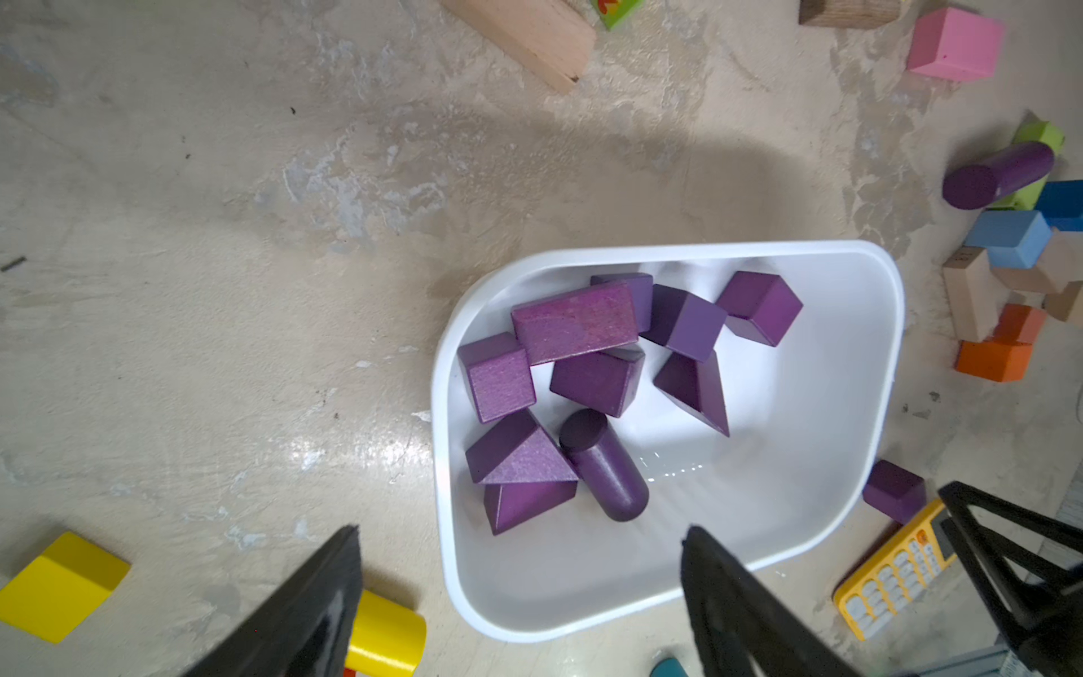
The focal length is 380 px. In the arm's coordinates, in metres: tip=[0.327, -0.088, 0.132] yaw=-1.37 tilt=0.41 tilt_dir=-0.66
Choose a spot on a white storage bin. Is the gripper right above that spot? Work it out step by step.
White storage bin: at (769, 485)
Going straight down, the gripper lands at: (456, 386)
Offset right in the image ~ 0.199 m
Offset up in the image ~ -0.078 m
Image right, in the arm's axes = (cos(yaw), sin(yaw)) = (cos(-1.37), sin(-1.37)) = (0.199, -0.980)
Image up, in the arm's axes = (-sin(yaw), cos(yaw)) = (0.980, 0.199)
Move = offset right * image right + offset up * image up = 0.199 * (0.199, -0.980) + (-0.078) * (0.980, 0.199) = (-0.037, -0.211) m
New position = tip + move = (0.327, -0.088) + (-0.037, -0.211) = (0.290, -0.299) m
Distance to move = sqrt((-0.037)**2 + (-0.211)**2) = 0.214 m
Lined up (within 0.02 m)? 0.214 >= 0.02, so no
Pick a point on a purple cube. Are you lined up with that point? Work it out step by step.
Purple cube: at (761, 304)
Going straight down, the gripper lands at: (456, 386)
Offset right in the image ~ 0.163 m
Offset up in the image ~ 0.038 m
Image right, in the arm's axes = (cos(yaw), sin(yaw)) = (cos(-1.37), sin(-1.37)) = (0.199, -0.980)
Image up, in the arm's axes = (-sin(yaw), cos(yaw)) = (0.980, 0.199)
Move = offset right * image right + offset up * image up = 0.163 * (0.199, -0.980) + 0.038 * (0.980, 0.199) = (0.070, -0.152) m
New position = tip + move = (0.327, -0.088) + (0.070, -0.152) = (0.397, -0.240) m
Distance to move = sqrt(0.070**2 + (-0.152)**2) = 0.167 m
Lined up (within 0.02 m)? 0.167 >= 0.02, so no
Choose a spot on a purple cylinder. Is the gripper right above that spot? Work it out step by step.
Purple cylinder: at (603, 464)
Going straight down, the gripper lands at: (456, 386)
Offset right in the image ~ 0.071 m
Offset up in the image ~ -0.038 m
Image right, in the arm's axes = (cos(yaw), sin(yaw)) = (cos(-1.37), sin(-1.37)) = (0.199, -0.980)
Image up, in the arm's axes = (-sin(yaw), cos(yaw)) = (0.980, 0.199)
Move = offset right * image right + offset up * image up = 0.071 * (0.199, -0.980) + (-0.038) * (0.980, 0.199) = (-0.023, -0.077) m
New position = tip + move = (0.327, -0.088) + (-0.023, -0.077) = (0.304, -0.165) m
Distance to move = sqrt((-0.023)**2 + (-0.077)**2) = 0.080 m
Lined up (within 0.02 m)? 0.080 >= 0.02, so no
